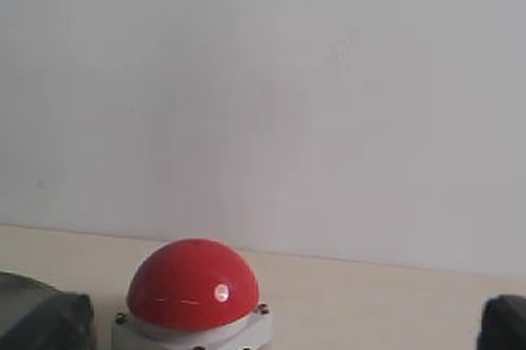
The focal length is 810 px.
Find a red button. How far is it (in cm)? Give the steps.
Position in the image: (193, 286)
Endpoints: (127, 295), (254, 274)
Size in pixels = √((254 − 127)² + (295 − 274)²) = 129 px
Real size ≈ 8.5 cm
Distance = focal length × real size / size in pixels = 810 × 8.5 / 129 = 53.4 cm
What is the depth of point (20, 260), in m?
0.698
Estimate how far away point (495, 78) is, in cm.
64.3
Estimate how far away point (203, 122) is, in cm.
70.3
